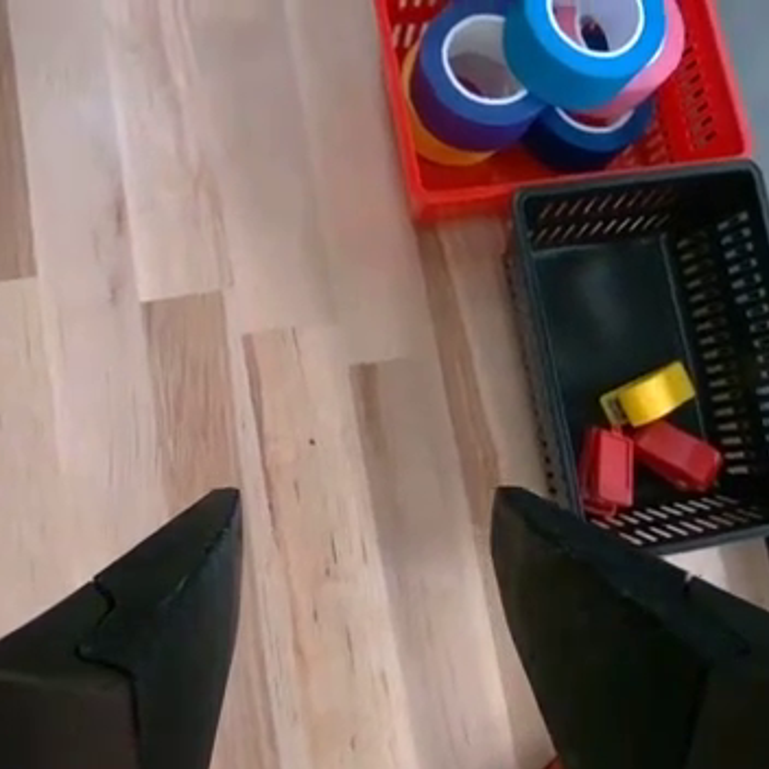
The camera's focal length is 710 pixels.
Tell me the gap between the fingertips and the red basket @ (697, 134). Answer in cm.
approximately 30.4 centimetres

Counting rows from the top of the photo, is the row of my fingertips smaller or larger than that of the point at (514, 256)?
larger

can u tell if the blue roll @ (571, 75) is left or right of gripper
right

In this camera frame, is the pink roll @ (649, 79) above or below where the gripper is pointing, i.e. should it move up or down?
up

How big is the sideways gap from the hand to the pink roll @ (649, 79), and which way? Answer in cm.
13.8 centimetres right

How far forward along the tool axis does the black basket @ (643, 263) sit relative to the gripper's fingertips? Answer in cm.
approximately 24.9 centimetres

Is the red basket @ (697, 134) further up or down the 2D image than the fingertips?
up

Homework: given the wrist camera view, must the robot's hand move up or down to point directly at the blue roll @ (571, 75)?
up

